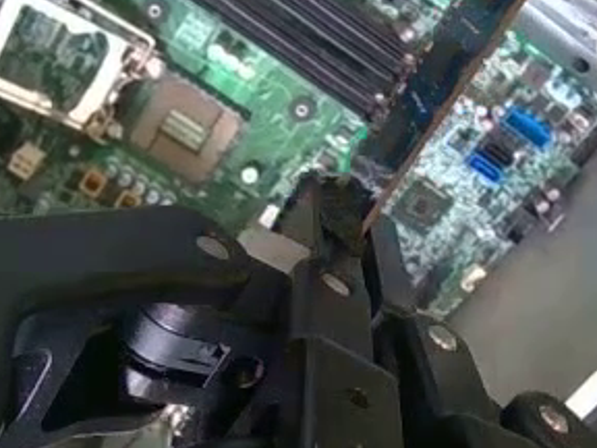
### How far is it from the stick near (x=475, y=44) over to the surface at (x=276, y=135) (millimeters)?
approximately 236mm

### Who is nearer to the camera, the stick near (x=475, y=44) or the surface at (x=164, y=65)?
the stick near (x=475, y=44)

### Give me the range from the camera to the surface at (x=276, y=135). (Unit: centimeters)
approximately 37.3cm

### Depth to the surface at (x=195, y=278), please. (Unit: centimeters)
approximately 10.5cm

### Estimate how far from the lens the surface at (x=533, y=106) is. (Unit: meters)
approximately 0.362m

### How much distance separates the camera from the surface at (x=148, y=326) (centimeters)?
approximately 10.2cm

